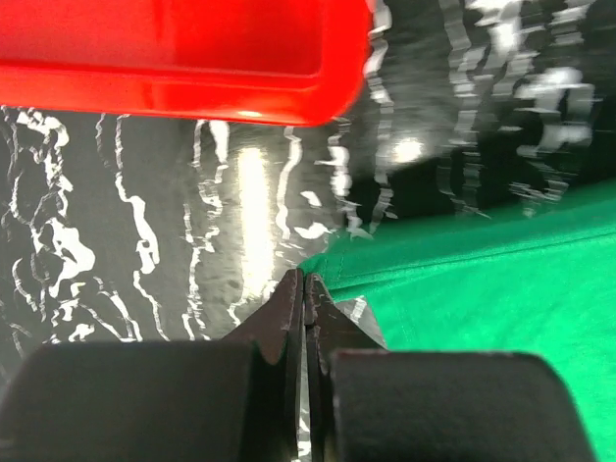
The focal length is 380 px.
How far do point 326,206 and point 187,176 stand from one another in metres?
0.085

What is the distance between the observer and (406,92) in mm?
205

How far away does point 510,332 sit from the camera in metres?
0.221

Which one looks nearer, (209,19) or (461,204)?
(209,19)

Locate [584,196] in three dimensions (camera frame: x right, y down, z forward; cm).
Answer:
(14.9, -1.8, 20.3)

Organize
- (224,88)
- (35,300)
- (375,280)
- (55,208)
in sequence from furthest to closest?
1. (35,300)
2. (55,208)
3. (375,280)
4. (224,88)

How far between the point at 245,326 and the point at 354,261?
9.5 cm

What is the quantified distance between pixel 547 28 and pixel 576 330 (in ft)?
0.541

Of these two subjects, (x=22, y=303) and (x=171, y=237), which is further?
(x=22, y=303)

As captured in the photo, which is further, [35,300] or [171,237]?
[35,300]

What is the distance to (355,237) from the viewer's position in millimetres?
225

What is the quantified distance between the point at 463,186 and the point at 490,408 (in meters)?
0.205

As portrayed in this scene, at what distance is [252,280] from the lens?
0.818 feet

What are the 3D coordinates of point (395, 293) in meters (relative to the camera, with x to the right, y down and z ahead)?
(0.052, 0.037, 0.225)

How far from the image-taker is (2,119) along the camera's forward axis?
0.754ft

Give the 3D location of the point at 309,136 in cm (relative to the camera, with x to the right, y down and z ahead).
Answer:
(0.1, -5.3, 21.7)

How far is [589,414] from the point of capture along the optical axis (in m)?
0.235

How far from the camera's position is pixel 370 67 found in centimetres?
20.3

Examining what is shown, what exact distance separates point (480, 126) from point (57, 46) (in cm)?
23.4

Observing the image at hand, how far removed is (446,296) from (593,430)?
0.449ft

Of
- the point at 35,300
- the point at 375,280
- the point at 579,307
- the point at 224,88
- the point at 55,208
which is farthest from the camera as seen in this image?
the point at 35,300

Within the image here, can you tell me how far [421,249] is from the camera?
18.4 centimetres

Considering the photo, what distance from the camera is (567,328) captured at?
0.217 meters
